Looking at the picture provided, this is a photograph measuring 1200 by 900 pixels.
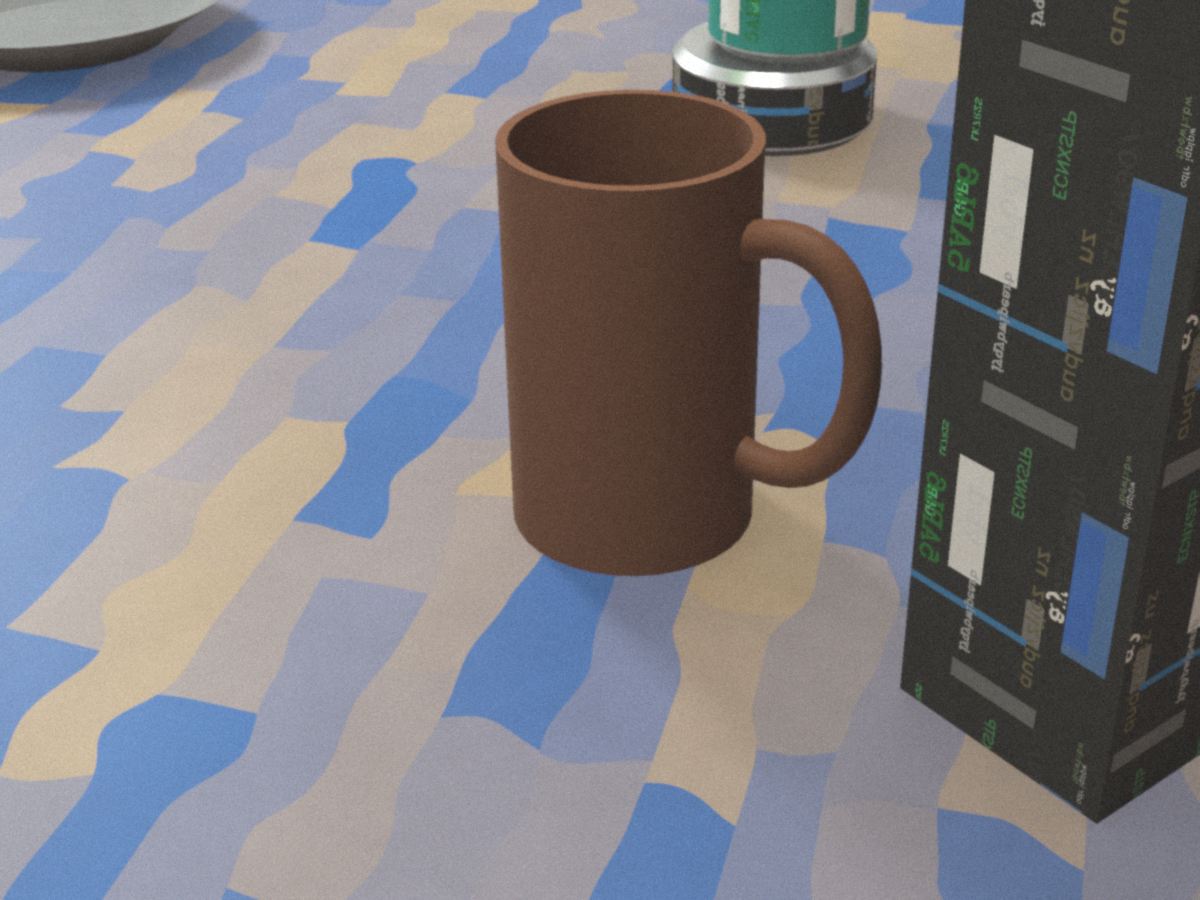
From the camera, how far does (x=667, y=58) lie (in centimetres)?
82.3

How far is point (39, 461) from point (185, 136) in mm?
261

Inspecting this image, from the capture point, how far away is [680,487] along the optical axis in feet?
1.509

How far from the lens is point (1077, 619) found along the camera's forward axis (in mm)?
372

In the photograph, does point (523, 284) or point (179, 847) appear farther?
point (523, 284)

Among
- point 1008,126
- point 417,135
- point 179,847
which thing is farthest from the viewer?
point 417,135

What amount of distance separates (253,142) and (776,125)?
0.718 feet

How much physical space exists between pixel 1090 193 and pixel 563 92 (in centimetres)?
48.1

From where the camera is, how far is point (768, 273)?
628mm

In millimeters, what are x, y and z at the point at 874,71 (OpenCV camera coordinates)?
(113, -156, 727)

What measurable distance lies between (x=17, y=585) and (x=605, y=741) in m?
0.171

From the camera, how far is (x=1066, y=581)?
1.217 ft

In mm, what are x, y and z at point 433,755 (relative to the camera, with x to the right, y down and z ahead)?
(-39, 71, 412)

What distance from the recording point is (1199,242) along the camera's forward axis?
0.315 m

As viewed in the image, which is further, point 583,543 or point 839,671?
point 583,543

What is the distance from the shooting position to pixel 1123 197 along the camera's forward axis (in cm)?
32.6

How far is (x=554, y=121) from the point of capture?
466 mm

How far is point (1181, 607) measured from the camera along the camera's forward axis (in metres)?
0.370

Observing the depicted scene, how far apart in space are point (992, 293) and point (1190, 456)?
0.167ft

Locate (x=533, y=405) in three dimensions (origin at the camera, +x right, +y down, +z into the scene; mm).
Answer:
(-17, -12, 458)

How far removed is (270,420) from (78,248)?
0.157m

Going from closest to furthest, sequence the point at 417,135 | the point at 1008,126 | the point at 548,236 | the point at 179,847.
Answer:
1. the point at 1008,126
2. the point at 179,847
3. the point at 548,236
4. the point at 417,135
